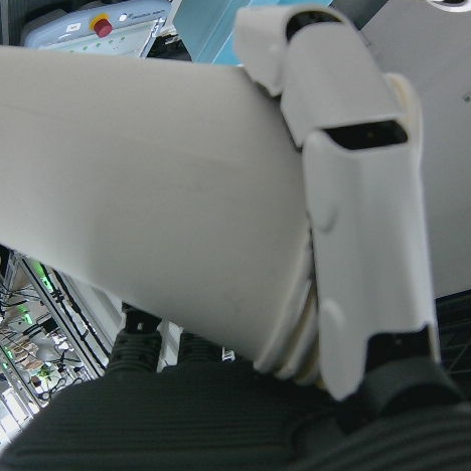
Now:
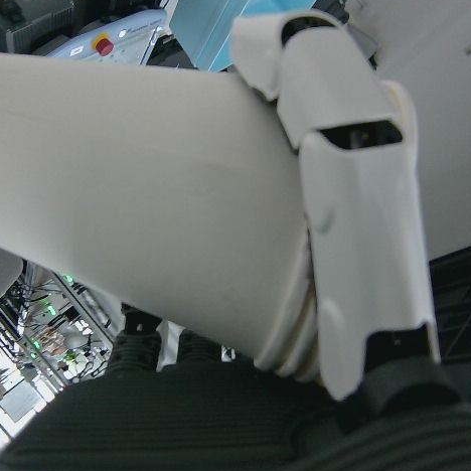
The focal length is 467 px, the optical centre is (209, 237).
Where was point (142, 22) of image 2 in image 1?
[144, 9]
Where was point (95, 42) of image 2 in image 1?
[93, 22]
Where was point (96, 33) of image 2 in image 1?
[95, 12]
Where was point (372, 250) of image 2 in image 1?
moved
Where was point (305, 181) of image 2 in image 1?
moved
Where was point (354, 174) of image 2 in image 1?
moved
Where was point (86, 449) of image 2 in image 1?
on the gripper
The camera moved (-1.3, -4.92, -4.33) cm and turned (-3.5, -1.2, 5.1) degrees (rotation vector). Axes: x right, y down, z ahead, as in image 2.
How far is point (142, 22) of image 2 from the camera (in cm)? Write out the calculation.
Match in image 1: (144, 9)
Lens distortion: small
With the camera's turn undone = (144, 9) rotated by (3.5, 1.2, -5.1) degrees = (130, -20)
Disparity in y = -20 - 22 = -42 px
Pixels from centre = -20 - 237 = -257 px
Depth = (focal length * move down - pixels from centre * move ahead) / disparity = (467 * (-4.92) - (-257) * (-4.33)) / (-42) = (-2297.64 - 1112.81) / (-42) = -3410.45 / (-42) = 81.2 cm
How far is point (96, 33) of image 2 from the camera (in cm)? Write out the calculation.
Match in image 1: (95, 12)
Lens distortion: small
With the camera's turn undone = (95, 12) rotated by (3.5, 1.2, -5.1) degrees = (81, -12)
Disparity in y = -12 - 33 = -45 px
Pixels from centre = -12 - 237 = -249 px
Depth = (focal length * move down - pixels from centre * move ahead) / disparity = (467 * (-4.92) - (-249) * (-4.33)) / (-45) = (-2297.64 - 1078.17) / (-45) = -3375.81 / (-45) = 75.0 cm
